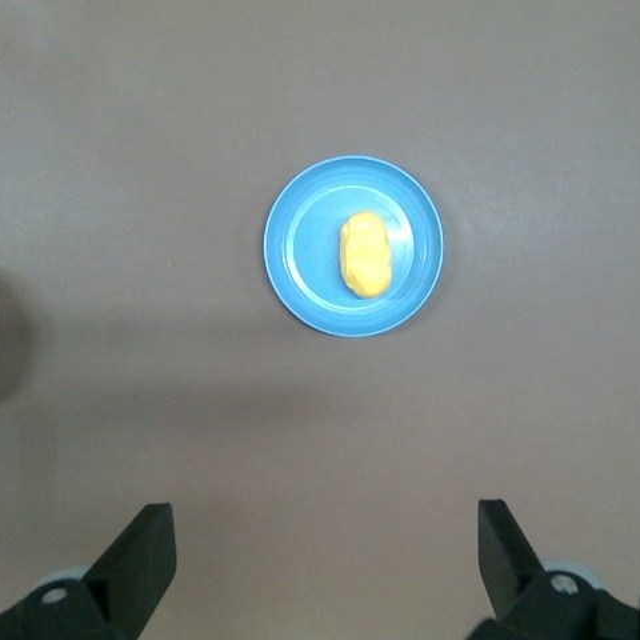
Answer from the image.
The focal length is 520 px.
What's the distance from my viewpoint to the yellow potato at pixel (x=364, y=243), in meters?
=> 0.535 m
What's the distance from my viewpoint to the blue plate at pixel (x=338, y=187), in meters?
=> 0.572 m
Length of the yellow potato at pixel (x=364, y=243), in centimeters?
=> 9.1 cm
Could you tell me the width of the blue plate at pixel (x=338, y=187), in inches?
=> 7.7 in
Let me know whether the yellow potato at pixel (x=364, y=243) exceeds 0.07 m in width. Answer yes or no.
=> no
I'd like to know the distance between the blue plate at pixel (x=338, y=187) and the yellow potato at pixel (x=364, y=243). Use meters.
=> 0.083 m
